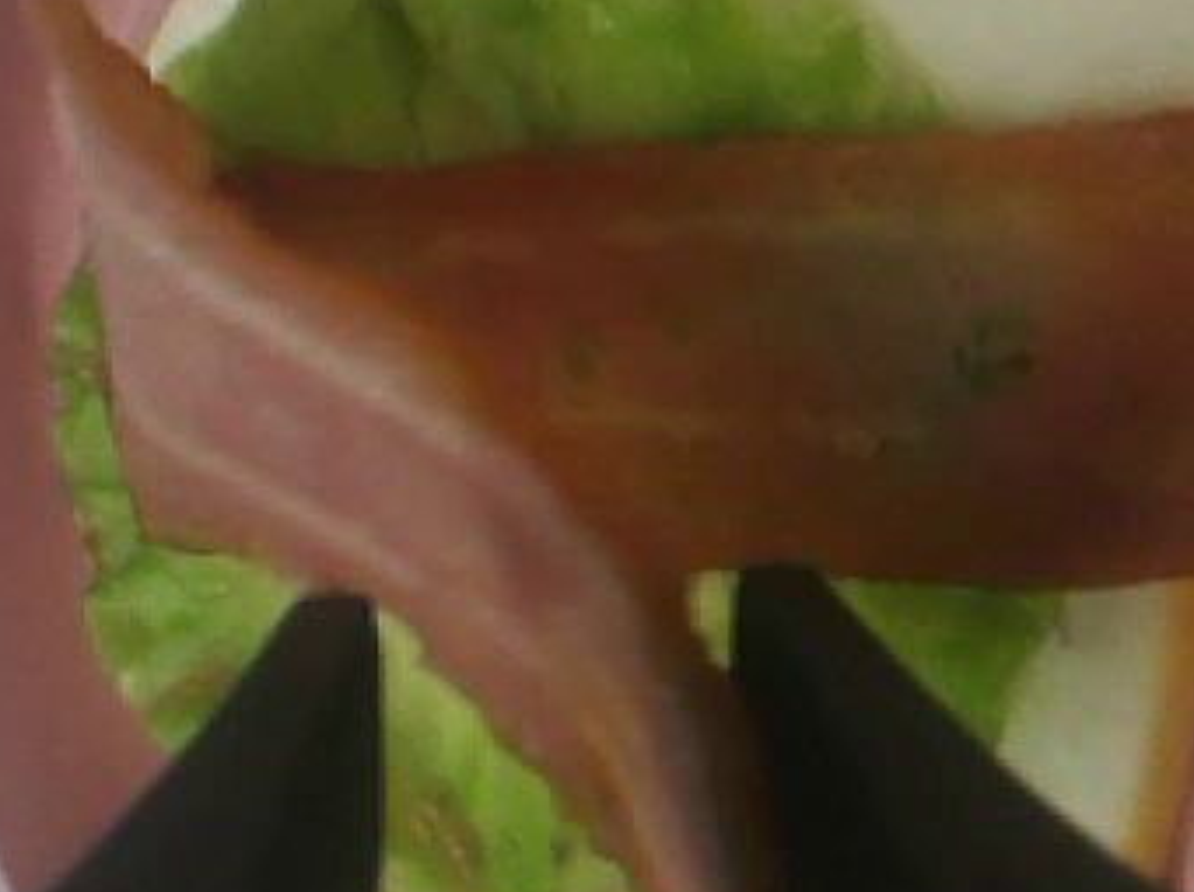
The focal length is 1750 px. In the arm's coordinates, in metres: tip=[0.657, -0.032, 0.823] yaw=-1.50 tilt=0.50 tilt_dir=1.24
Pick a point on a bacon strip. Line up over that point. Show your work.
Bacon strip: at (929, 355)
Spot straight below the gripper: (754, 501)
Gap right in the image ≈ 0.015 m
Gap up in the image ≈ 0.016 m
Image right, in the arm's axes = (cos(yaw), sin(yaw)) = (cos(-1.50), sin(-1.50)) = (0.071, -0.997)
Image up, in the arm's axes = (-sin(yaw), cos(yaw)) = (0.997, 0.071)
Move = gap right × image right + gap up × image up = 0.015 × (0.071, -0.997) + 0.016 × (0.997, 0.071) = (0.017, -0.014) m
Goal = tip + move = (0.657, -0.032) + (0.017, -0.014) = (0.674, -0.046) m
Length of the move = √(0.017² + (-0.014)²) = 0.022 m
Lined up before moving (within 0.02 m)? 0.022 ≥ 0.02, so no
